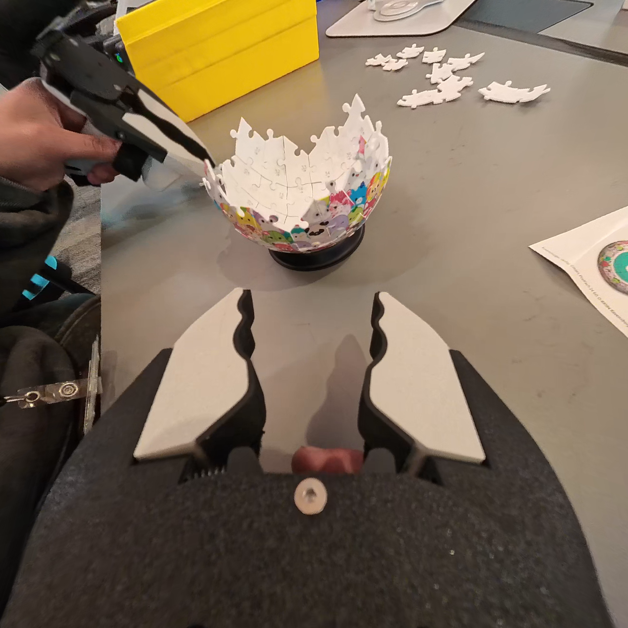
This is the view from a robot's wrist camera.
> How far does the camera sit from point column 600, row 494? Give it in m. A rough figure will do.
0.12 m.
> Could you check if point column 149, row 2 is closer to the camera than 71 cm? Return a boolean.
False
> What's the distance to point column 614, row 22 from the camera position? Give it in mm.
312 mm.
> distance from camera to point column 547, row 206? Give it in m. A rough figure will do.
0.21 m.
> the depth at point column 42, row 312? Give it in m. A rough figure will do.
0.31 m.
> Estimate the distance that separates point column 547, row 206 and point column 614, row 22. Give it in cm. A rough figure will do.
33 cm.
